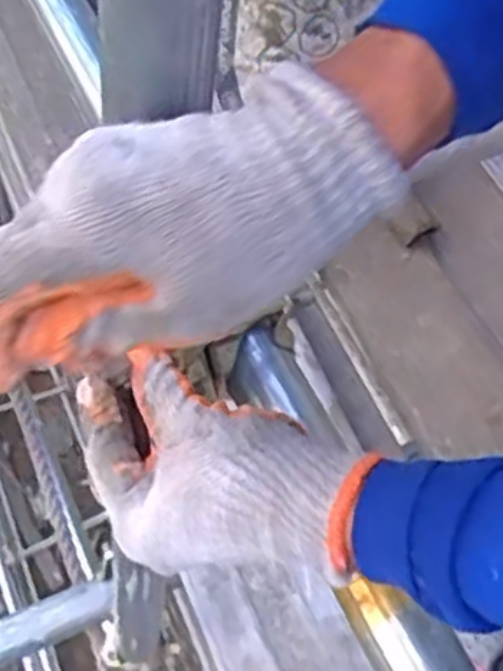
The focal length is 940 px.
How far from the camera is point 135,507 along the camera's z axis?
17.83 inches

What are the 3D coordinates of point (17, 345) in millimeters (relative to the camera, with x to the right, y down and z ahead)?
(-81, 3, 328)

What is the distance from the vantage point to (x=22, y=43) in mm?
1353

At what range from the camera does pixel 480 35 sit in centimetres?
33.6

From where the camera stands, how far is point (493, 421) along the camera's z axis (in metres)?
1.14

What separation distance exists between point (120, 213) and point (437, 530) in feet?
0.60

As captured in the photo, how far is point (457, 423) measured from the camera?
1137 mm

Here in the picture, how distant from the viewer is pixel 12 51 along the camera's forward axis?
1.37 meters

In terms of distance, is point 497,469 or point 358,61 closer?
point 358,61

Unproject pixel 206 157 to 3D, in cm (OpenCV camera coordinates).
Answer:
(-1.5, -6.1, 31.6)

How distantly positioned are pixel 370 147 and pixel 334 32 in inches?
32.24

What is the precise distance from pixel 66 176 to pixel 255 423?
6.79 inches

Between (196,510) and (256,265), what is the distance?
6.31 inches

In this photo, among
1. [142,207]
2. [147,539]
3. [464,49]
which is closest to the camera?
[142,207]

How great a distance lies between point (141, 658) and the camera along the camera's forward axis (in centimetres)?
101.4

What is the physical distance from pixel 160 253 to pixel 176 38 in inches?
3.59

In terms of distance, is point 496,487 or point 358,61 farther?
point 496,487

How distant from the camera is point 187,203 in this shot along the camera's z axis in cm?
30.7

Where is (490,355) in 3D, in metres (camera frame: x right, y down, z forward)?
(0.300, 0.022, 1.212)

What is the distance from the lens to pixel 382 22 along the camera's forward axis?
352 millimetres

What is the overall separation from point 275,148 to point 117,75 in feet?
0.28

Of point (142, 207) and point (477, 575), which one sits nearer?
point (142, 207)

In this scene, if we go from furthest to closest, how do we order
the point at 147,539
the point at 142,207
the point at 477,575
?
1. the point at 147,539
2. the point at 477,575
3. the point at 142,207
